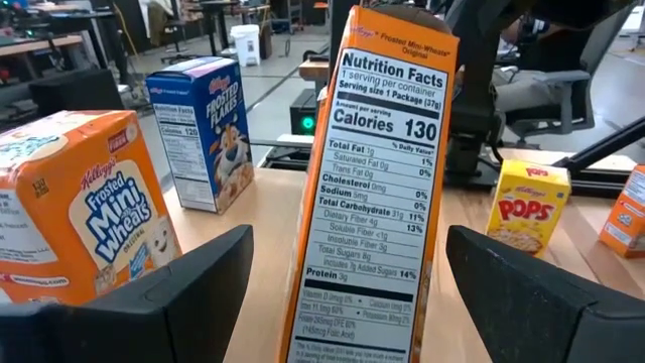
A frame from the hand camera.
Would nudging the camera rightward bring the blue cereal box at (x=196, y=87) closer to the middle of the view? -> no
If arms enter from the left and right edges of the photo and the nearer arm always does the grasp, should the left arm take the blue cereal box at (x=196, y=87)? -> yes
